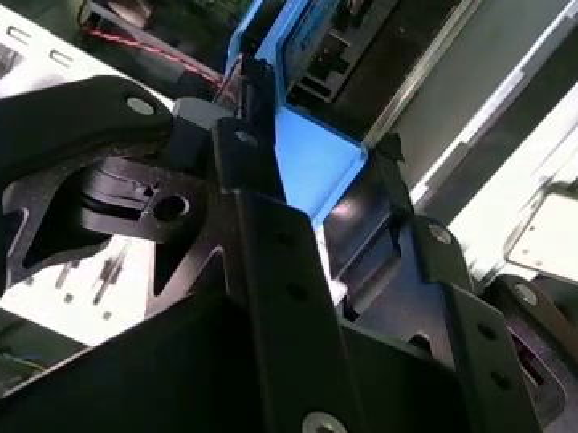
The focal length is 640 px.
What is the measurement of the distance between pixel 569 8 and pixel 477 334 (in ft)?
0.801

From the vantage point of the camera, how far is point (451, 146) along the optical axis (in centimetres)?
32.6

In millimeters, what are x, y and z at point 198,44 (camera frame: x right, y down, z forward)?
(-48, -92, 332)

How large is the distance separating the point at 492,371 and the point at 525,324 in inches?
1.19

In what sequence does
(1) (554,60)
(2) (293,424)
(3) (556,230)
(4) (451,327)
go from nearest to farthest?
(2) (293,424), (4) (451,327), (1) (554,60), (3) (556,230)

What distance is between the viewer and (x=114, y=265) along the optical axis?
562 millimetres

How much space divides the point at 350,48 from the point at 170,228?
0.069 m

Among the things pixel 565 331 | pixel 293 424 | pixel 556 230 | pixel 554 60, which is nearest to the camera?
pixel 293 424

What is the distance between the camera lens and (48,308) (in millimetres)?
609

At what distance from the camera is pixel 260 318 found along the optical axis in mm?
77

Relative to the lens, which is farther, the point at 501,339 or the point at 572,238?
the point at 572,238

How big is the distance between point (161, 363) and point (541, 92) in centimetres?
27.8

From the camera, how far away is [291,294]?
8.5cm

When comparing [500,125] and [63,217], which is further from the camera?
[500,125]

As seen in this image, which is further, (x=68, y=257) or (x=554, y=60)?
(x=554, y=60)

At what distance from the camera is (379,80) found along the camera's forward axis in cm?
15.6

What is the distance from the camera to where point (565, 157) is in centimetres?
51.4

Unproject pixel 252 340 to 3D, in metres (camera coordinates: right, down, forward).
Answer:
(-0.004, 0.014, 0.075)

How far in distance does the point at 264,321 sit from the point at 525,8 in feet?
1.124

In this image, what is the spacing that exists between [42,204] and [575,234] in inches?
20.57

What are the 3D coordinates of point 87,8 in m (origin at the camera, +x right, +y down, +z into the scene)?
(-0.100, -0.103, 0.305)

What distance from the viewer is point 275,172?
0.110m

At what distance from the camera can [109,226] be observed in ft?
0.351
